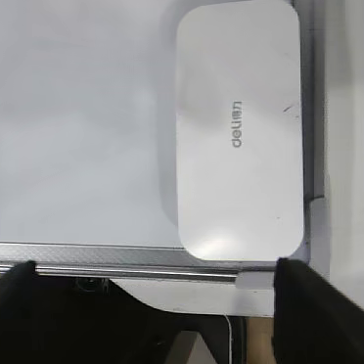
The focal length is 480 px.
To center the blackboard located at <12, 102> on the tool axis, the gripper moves 3.3 inches left and 0.0 inches up.
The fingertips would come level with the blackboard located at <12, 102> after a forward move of 7.6 inches.
